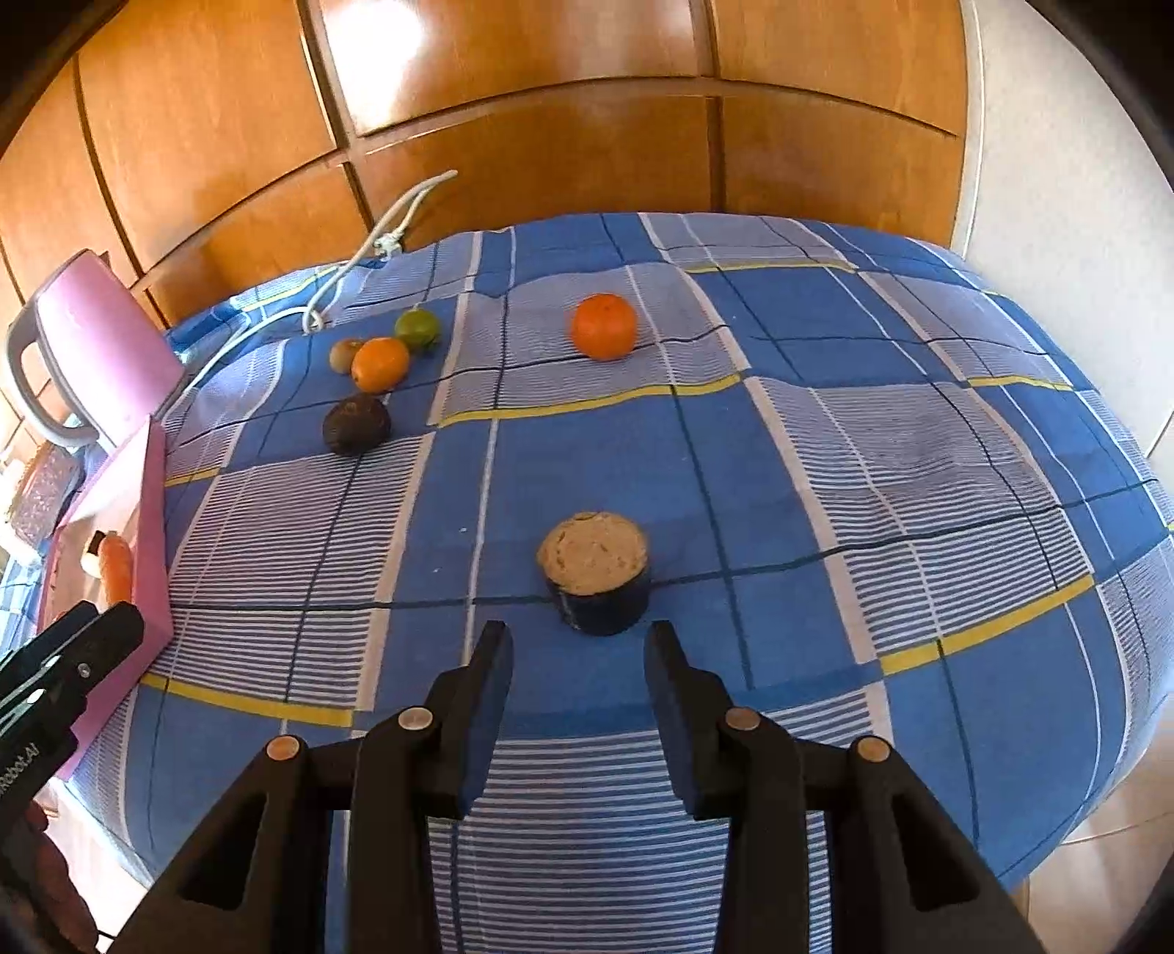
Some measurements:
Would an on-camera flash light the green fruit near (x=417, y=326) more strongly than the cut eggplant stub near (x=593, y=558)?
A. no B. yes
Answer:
A
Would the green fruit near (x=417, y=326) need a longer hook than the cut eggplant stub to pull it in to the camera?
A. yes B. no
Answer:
A
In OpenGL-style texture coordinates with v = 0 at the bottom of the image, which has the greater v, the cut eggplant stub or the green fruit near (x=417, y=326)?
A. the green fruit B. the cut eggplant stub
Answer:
A
